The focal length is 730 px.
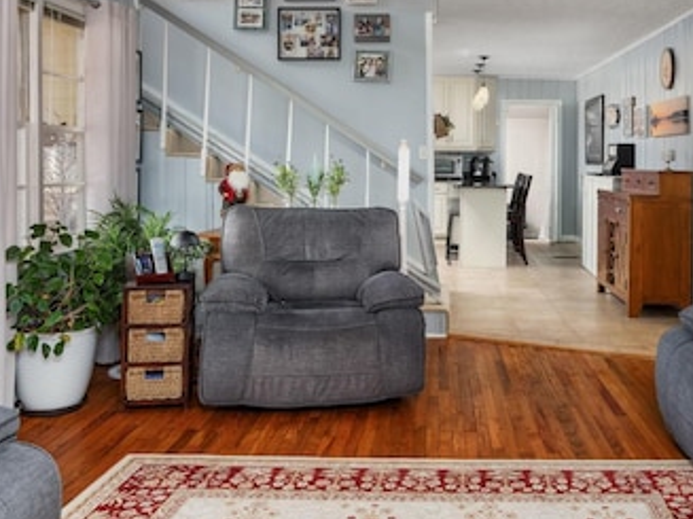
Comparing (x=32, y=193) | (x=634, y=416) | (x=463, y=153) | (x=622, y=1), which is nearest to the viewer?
(x=634, y=416)

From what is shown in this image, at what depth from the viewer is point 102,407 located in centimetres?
385

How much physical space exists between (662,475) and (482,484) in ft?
2.26

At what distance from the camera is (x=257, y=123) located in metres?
5.56

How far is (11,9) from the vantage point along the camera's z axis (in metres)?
3.51

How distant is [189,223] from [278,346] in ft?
7.13

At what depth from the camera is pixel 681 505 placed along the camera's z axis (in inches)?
98.3

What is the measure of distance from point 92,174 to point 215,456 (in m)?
2.21

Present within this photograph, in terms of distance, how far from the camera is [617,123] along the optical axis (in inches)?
305

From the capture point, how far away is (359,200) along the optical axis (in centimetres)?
550

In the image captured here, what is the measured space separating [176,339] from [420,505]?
162 centimetres

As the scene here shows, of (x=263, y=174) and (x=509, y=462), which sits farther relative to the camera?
(x=263, y=174)

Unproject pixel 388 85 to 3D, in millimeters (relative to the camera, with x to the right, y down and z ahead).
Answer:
(321, -1300, 5386)

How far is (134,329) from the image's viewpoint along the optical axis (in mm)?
3748

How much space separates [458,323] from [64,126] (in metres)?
2.90

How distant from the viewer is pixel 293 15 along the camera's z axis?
17.7 feet

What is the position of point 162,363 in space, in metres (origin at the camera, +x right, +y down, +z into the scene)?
(-0.87, 0.48, 3.74)

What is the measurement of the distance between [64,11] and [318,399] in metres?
2.65

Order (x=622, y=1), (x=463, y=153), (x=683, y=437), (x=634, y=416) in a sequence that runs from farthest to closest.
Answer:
(x=463, y=153)
(x=622, y=1)
(x=634, y=416)
(x=683, y=437)

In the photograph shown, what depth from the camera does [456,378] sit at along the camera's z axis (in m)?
4.12

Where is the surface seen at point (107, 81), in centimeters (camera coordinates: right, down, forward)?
(-143, -109, 456)

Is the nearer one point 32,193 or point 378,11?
point 32,193

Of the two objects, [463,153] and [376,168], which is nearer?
[376,168]
